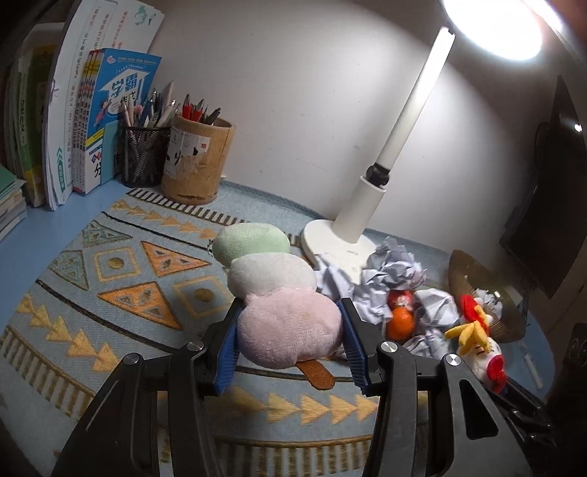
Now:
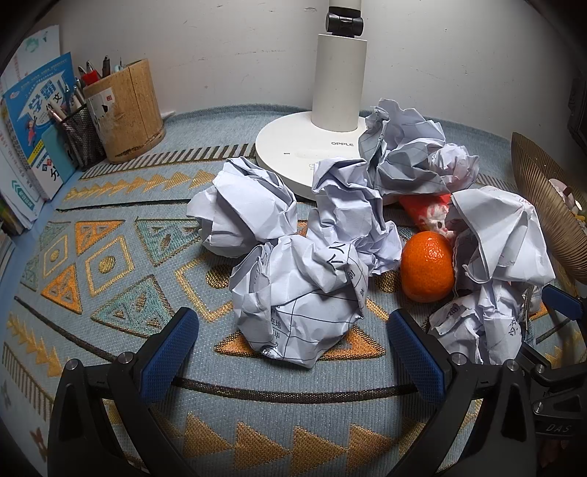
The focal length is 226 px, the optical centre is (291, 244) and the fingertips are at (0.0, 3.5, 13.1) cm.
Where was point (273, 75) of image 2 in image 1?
[312, 184]
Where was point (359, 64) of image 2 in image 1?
[376, 204]
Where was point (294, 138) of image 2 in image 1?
[327, 242]
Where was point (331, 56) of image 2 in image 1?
[364, 197]
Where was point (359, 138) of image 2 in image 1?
[370, 255]
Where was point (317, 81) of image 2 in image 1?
[348, 206]
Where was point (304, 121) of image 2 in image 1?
[328, 228]
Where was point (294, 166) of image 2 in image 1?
[332, 263]
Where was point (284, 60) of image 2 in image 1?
[324, 177]
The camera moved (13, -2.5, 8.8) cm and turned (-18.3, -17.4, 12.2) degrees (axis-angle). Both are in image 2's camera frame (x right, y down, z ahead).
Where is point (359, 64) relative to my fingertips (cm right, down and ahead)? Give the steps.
In image 1: (376, 204)
Lens distortion: too large to triangulate
Depth by eye ≈ 14.8 cm
Right of the camera ≈ 6.2 cm
Down from the camera ≈ -16.2 cm
Offset = (right, down, depth) − fingertips = (6.2, -16.2, 14.8) − (0.0, 3.5, 13.1) = (6.2, -19.7, 1.7) cm
Is that point where the fingertips would close? no
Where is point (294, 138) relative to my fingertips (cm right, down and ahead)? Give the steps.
In image 1: (327, 242)
Lens distortion: small
Corrected for the turn = (327, 242) rotated by (18.3, 17.4, -12.2) degrees = (399, 145)
Parallax in x = 399 − 294 = 105 px
Pixels from centre = 399 − 291 = 108 px
Depth = (focal length × move right − pixels from centre × move ahead) / parallax = (226 × 13 − 108 × 8.8) / 105 = (2938 − 950.4) / 105 = 1987.6 / 105 = 18.9 cm
Right of the camera ≈ 0.3 cm
Down from the camera ≈ -9.6 cm
Offset = (right, down, depth) − fingertips = (0.3, -9.6, 18.9) − (0.0, 3.5, 13.1) = (0.3, -13.1, 5.8) cm
Is that point where the fingertips would close? no
